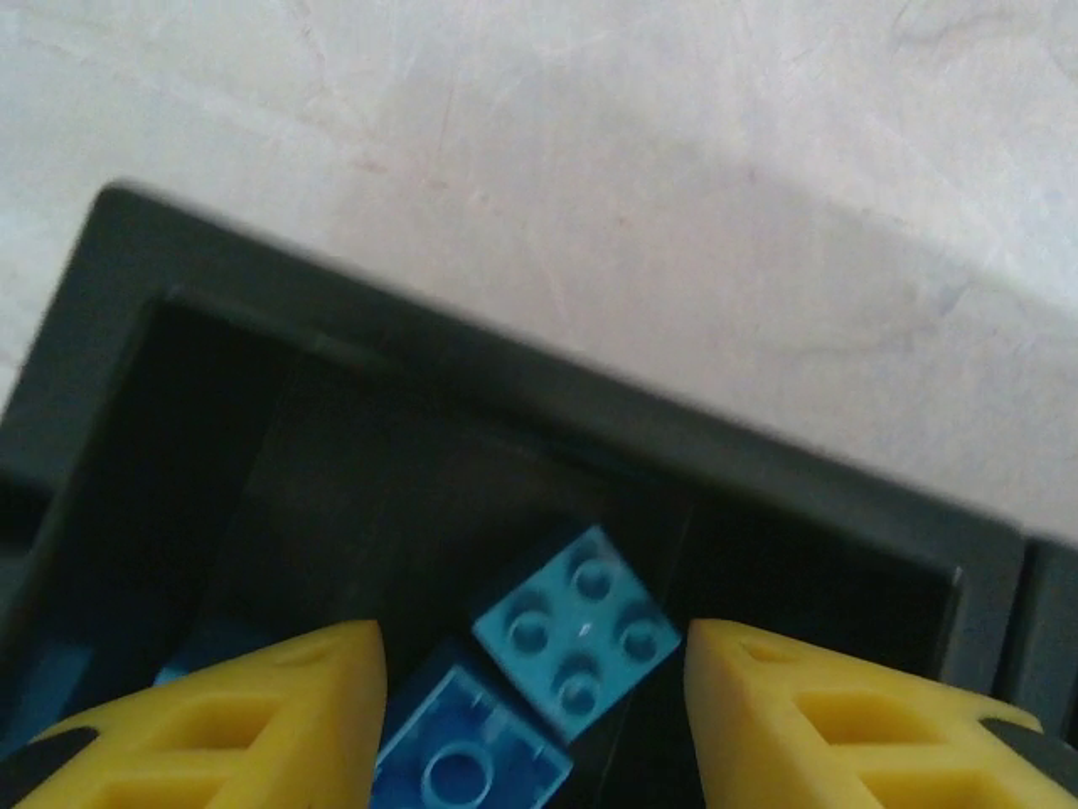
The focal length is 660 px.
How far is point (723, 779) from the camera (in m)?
0.078
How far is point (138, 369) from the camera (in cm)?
6.9
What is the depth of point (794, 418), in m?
0.166
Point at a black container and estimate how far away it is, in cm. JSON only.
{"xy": [282, 447], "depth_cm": 14.2}
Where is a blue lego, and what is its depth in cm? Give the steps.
Pixel: (578, 632)
Edges: (517, 685), (640, 584)
Span in pixels = √((640 − 517)² + (685 − 584)²) = 159 px
True span ≈ 3.1 cm
Depth = focal length × true span ÷ span in pixels = 660 × 3.1 ÷ 159 = 12.9 cm
